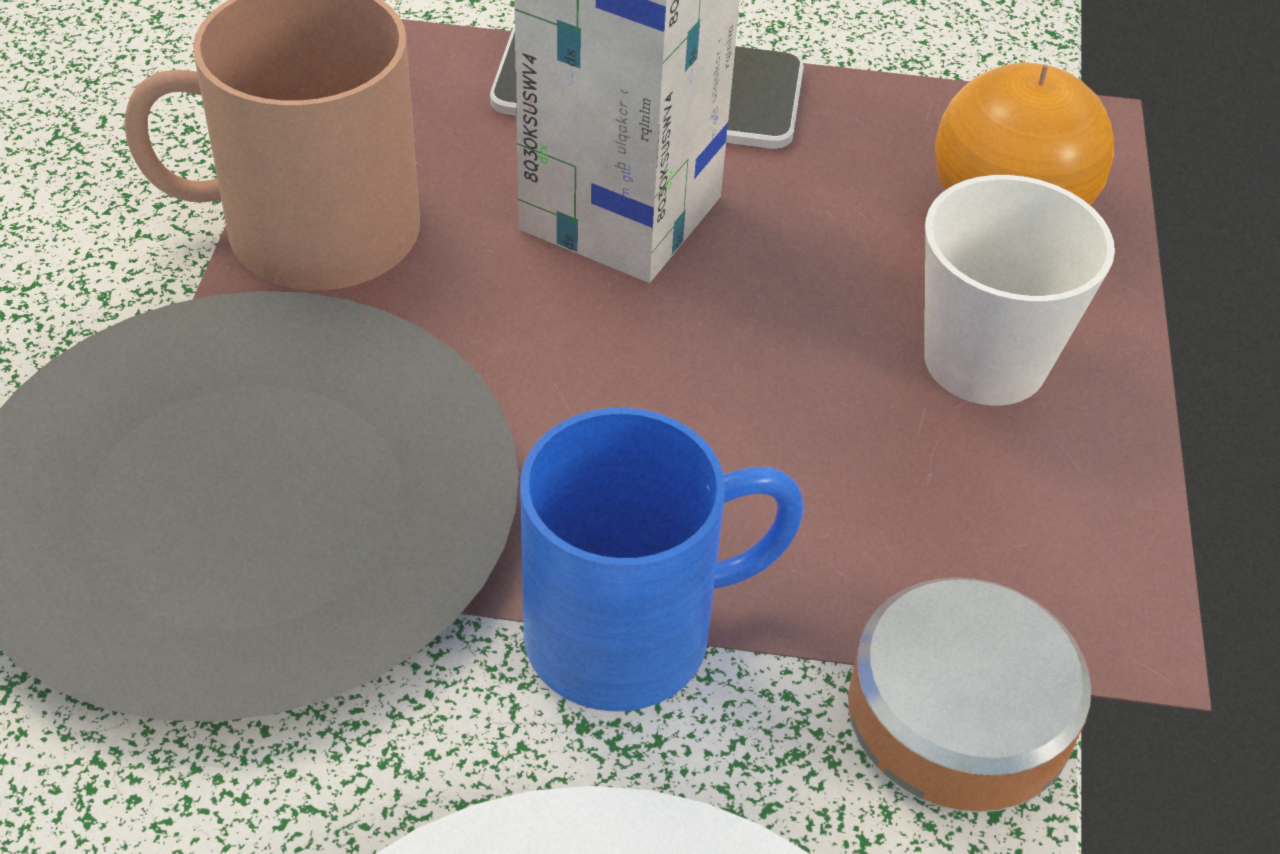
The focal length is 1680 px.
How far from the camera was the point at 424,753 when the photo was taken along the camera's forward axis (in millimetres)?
619

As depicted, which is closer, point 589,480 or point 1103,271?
point 589,480

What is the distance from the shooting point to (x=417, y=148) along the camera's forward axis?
2.786 ft

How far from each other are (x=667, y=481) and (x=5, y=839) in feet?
0.88

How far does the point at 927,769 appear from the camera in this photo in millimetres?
593

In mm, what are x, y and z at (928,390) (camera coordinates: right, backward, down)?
(129, -750, -16)

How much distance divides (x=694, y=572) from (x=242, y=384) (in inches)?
9.83

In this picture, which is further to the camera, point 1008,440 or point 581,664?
point 1008,440

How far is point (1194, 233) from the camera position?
2254 mm

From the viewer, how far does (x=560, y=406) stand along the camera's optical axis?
735 millimetres

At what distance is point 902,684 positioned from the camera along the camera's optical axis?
1.982 feet

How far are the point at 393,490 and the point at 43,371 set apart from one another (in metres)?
0.16

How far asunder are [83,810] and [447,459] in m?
0.20

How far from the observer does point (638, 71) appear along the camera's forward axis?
0.71 m

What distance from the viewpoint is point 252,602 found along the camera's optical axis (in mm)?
655

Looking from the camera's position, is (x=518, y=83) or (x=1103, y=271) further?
(x=518, y=83)

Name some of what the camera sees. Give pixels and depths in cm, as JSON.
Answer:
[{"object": "mug", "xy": [303, 158], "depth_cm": 72.0}]

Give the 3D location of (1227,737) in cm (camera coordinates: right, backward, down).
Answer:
(60.3, -172.8, 31.9)
